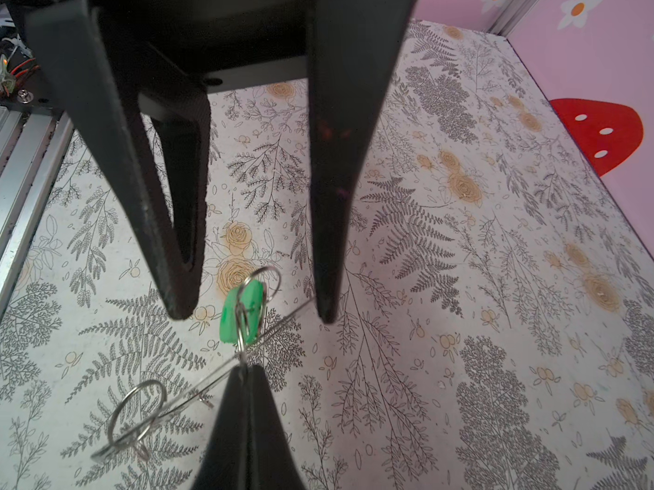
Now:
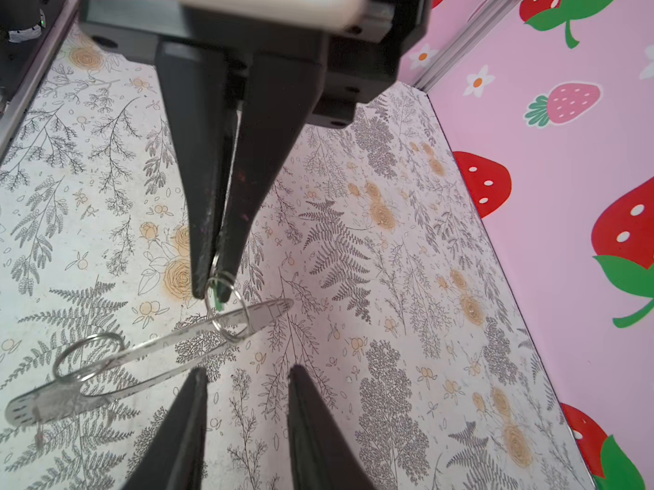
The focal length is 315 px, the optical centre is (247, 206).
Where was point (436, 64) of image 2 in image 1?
[515, 0]
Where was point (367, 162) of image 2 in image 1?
[439, 128]
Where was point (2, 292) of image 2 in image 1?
[62, 306]
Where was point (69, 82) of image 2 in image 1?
hidden
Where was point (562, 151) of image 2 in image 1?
out of view
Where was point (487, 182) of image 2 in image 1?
[605, 131]
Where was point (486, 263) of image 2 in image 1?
[615, 232]
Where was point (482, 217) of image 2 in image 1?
[601, 175]
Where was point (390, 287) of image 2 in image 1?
[483, 271]
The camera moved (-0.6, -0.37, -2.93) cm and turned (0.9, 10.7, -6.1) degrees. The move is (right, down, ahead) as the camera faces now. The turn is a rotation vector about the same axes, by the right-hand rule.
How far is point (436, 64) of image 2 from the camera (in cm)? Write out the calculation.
Same point in image 1: (515, 0)
Lens distortion: small, but non-square pixels can throw off triangulation
Depth ≈ 73.5 cm
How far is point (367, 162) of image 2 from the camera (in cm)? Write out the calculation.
Same point in image 1: (439, 128)
Lens distortion: small
With the camera's turn undone = (439, 128) rotated by (-0.9, -10.7, 6.1) degrees = (371, 156)
Disparity in y = 156 − 162 = -6 px, too small to triangulate
Depth ≈ 51.9 cm
